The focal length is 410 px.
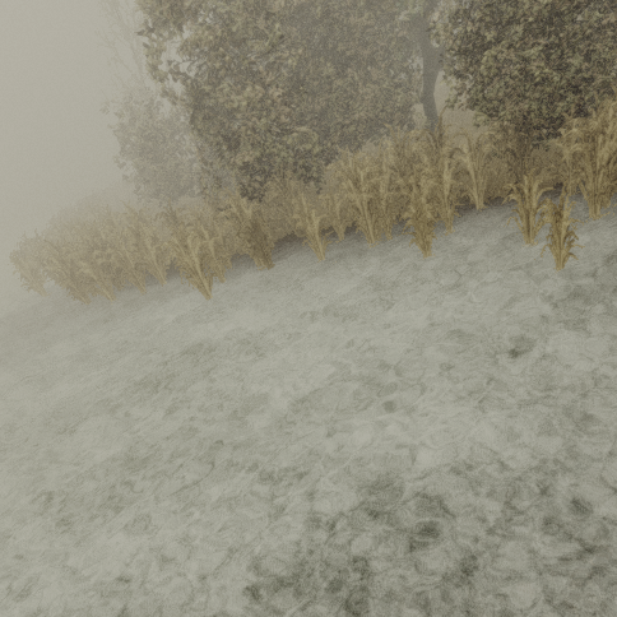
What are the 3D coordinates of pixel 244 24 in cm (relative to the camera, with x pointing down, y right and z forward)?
(-601, -140, 913)

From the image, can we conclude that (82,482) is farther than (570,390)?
Yes

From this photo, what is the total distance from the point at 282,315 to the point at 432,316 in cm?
296

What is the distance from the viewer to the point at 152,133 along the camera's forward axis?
59.8 feet

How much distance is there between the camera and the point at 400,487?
4.07 m

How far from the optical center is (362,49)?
1256cm

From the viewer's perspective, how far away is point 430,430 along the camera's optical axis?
458 centimetres

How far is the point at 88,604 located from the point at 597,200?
30.0 feet

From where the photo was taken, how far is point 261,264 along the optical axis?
10.7 meters

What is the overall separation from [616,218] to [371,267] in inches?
163

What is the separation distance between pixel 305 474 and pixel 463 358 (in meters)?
2.56

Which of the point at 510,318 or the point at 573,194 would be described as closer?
the point at 510,318

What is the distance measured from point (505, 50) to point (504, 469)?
307 inches

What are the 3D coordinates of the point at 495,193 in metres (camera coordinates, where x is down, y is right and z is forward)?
(-2.47, 4.05, 9.28)

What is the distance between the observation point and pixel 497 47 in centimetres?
838

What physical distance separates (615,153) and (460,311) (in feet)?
11.8

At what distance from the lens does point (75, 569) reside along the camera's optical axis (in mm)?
4384

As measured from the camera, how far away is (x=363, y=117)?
12833 mm

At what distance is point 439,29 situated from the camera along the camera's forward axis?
9.78 metres

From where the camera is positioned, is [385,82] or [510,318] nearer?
[510,318]

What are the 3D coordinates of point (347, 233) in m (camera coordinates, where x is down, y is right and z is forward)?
(-1.87, 0.98, 10.68)

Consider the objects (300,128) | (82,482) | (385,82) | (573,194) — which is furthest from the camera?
(385,82)

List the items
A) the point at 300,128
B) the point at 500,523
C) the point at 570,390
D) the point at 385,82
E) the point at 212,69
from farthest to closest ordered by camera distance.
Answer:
the point at 385,82 > the point at 300,128 > the point at 212,69 > the point at 570,390 > the point at 500,523
